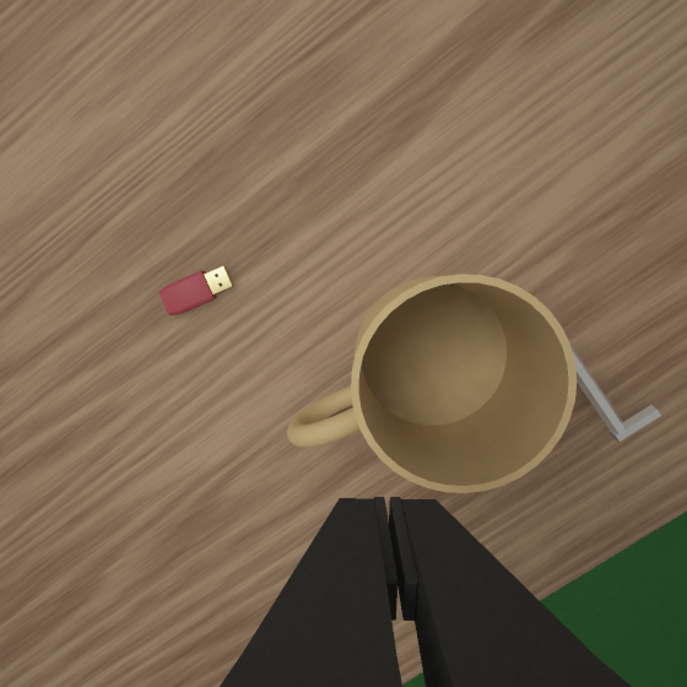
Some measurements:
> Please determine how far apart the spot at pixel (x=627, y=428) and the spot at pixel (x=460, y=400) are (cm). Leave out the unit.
8.9
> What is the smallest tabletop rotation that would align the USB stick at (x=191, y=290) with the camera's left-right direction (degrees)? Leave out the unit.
23
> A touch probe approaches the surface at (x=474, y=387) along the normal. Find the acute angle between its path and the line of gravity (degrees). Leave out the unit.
0
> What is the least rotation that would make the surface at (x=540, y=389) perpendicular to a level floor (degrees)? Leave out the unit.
0
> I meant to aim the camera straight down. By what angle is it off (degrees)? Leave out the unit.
8
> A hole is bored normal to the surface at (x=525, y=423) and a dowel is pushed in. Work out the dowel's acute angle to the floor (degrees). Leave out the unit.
0
